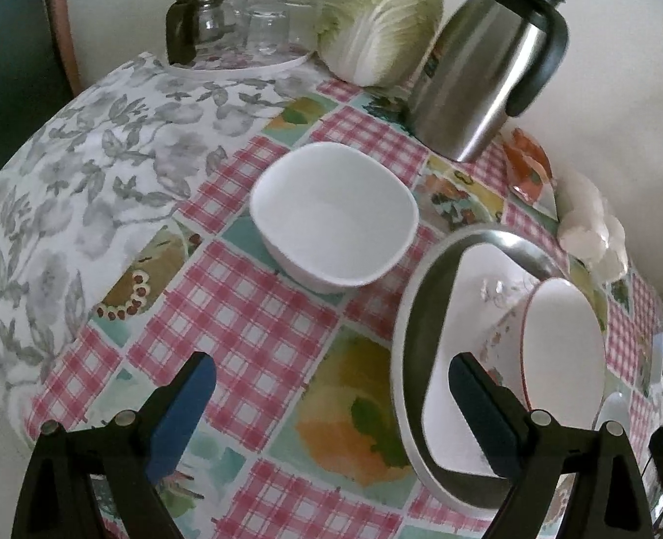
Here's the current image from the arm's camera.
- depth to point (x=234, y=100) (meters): 0.31
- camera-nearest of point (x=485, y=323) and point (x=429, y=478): point (x=429, y=478)
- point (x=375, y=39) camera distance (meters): 0.28
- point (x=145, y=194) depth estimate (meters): 0.24
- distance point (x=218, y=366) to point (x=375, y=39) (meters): 0.37
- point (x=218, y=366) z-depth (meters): 0.20
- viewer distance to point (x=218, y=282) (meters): 0.22
